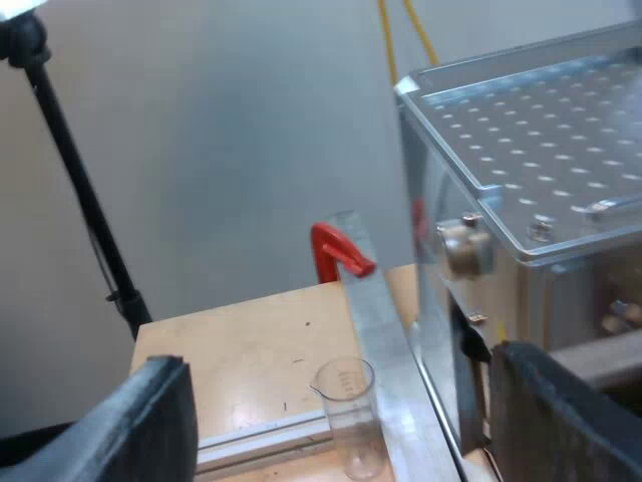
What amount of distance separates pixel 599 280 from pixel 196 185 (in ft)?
3.303

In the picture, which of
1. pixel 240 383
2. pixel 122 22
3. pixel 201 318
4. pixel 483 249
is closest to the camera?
pixel 483 249

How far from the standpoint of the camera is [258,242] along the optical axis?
1276 mm

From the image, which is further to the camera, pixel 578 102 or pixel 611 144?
pixel 578 102

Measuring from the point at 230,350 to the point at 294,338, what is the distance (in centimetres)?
8.1

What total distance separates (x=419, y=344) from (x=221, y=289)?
771mm

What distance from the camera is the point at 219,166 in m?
1.183

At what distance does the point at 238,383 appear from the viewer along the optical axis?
0.704 metres

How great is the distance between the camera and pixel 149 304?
131.6 cm

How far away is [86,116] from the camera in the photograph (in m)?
1.102

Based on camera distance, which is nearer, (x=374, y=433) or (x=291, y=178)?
(x=374, y=433)

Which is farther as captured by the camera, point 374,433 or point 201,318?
point 201,318

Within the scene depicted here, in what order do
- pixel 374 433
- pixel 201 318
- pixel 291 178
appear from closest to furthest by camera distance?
1. pixel 374 433
2. pixel 201 318
3. pixel 291 178

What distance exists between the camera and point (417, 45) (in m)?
1.080

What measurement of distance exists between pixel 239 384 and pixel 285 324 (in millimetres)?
106

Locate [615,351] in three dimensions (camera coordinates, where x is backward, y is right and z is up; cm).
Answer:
(-31.1, 14.5, -4.9)

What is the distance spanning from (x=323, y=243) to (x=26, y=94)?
629 millimetres

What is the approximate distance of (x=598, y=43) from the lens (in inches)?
17.69

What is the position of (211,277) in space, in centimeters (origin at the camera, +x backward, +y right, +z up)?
(-130.1, -25.3, -4.7)

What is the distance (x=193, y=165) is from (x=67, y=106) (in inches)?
9.33

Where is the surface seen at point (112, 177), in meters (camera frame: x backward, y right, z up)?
(-1.170, -0.414, 0.150)

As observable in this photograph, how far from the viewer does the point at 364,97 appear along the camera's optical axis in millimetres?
1132

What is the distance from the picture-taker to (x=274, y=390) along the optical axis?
2.243 feet
